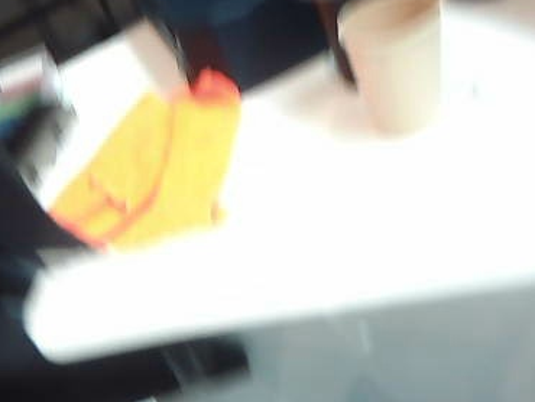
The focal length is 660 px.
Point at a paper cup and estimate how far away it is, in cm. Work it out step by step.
Position in the image: (407, 2)
Edge pixels: (347, 55), (439, 56)
Size in the image = √((439 - 347)² + (56 - 55)²) = 92 px
Actual size ≈ 6.7 cm
Depth = focal length × actual size / size in the image = 660 × 6.7 / 92 = 48.1 cm
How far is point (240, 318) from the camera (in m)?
0.11
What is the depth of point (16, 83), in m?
0.78
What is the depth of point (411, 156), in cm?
50.9
